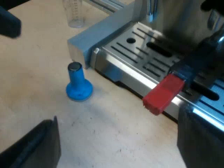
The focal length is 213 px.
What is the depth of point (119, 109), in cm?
41.5
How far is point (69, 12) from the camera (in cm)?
52.7
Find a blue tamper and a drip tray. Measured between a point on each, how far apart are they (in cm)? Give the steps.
Blue tamper: pixel (78, 85), depth ≈ 40.5 cm
Drip tray: pixel (146, 52), depth ≈ 43.8 cm
Offset in the image plane ≈ 15.0 cm
Depth offset = 43.8 − 40.5 = 3.3 cm
Total distance = √(offset in the image plane² + depth offset²) = √(15.0² + 3.3²) = 15.4 cm
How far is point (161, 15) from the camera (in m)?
0.440
